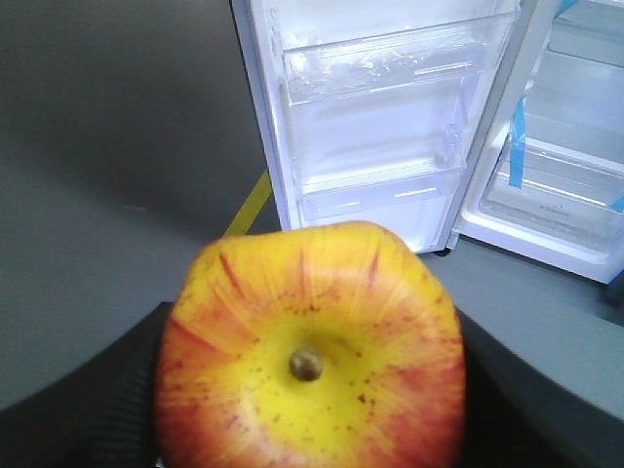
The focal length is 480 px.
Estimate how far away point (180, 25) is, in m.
1.82
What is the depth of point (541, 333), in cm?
110.6
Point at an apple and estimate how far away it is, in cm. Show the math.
Pixel: (310, 332)
Endpoints: (162, 345), (462, 345)
Apparent size = 462 - 162 = 300 px
Real size ≈ 5.9 cm
Depth = focal length * real size / apparent size = 480 * 5.9 / 300 = 9.4 cm
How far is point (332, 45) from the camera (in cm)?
53.4
